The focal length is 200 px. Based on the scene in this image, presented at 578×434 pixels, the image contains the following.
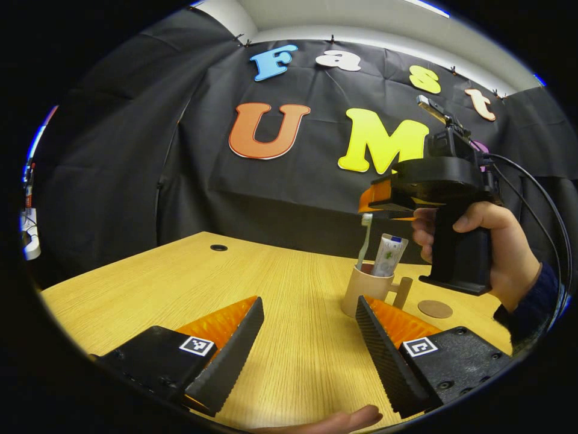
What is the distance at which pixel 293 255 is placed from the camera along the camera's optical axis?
1.956 ft

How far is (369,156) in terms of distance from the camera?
60.9 centimetres

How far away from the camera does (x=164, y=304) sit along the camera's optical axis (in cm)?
22.0

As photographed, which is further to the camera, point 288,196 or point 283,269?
point 288,196

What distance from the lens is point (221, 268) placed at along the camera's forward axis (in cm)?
40.6

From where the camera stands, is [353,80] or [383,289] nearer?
[383,289]

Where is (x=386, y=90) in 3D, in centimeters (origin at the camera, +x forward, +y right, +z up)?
(58.0, 39.4, 63.5)

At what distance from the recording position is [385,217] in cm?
61.5

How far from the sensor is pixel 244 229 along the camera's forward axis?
0.674 m

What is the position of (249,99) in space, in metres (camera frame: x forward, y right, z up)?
(0.654, -0.183, 0.551)

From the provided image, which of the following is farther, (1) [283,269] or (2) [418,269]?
(2) [418,269]

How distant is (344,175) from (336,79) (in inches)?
20.11

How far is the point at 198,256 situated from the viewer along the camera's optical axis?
447 mm

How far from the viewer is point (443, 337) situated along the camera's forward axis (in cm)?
5.2

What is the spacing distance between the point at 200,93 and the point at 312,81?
49.6cm

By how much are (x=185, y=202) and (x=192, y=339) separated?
71.5cm

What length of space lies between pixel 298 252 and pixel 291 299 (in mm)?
321

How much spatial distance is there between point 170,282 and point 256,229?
1.327 ft

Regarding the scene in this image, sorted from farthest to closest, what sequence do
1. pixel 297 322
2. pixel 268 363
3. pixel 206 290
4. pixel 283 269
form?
pixel 283 269 → pixel 206 290 → pixel 297 322 → pixel 268 363

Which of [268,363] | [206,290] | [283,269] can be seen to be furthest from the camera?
[283,269]

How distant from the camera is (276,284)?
37.8 centimetres

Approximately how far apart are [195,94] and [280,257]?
86.3 cm

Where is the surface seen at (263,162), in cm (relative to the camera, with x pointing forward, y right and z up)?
(65.0, -9.4, 21.7)
